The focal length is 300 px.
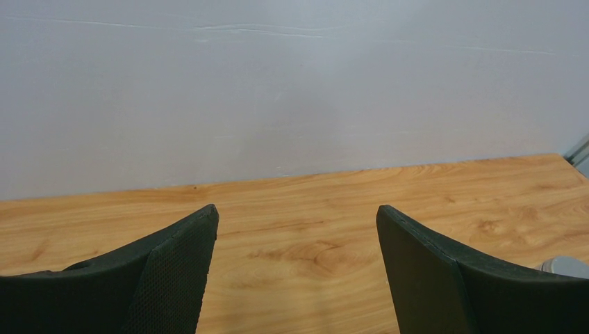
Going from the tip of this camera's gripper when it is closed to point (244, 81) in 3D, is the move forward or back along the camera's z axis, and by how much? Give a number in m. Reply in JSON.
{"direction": "forward", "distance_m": 0.204}

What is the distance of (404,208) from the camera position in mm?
502

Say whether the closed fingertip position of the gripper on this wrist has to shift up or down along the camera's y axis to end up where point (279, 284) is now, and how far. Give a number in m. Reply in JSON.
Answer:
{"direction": "down", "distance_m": 0.125}

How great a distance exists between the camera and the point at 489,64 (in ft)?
1.46

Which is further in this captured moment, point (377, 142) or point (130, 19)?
point (377, 142)

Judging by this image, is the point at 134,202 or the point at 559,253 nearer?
the point at 134,202

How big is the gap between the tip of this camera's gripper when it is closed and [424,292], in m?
0.07

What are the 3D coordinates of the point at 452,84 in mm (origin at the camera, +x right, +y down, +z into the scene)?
(233, -130, 453)

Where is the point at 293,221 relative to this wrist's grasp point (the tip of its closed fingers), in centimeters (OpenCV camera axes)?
(-0.9, 5.7, 29.4)

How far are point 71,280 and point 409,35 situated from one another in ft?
1.34

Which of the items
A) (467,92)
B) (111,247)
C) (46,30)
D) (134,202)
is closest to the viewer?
(46,30)

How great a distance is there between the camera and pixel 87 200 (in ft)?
1.33

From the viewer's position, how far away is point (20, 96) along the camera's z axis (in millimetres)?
298

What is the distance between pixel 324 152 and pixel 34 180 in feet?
1.29

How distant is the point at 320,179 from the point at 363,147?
90mm

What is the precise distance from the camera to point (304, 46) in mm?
344

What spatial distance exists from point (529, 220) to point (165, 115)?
24.59 inches

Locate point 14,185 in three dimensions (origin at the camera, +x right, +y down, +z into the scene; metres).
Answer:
(-0.356, 0.019, 0.371)

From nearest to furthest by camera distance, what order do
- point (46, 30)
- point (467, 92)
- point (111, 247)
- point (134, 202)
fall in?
point (46, 30)
point (111, 247)
point (134, 202)
point (467, 92)

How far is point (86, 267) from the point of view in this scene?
68 mm

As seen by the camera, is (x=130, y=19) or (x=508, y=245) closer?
(x=130, y=19)

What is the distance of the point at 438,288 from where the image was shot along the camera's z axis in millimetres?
87

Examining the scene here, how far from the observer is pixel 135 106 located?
33.9 cm

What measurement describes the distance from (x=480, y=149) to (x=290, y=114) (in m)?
0.43

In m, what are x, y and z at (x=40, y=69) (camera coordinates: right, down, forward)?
(-0.250, -0.096, 0.285)

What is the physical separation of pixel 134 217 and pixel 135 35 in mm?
232

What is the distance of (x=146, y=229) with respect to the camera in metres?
0.39
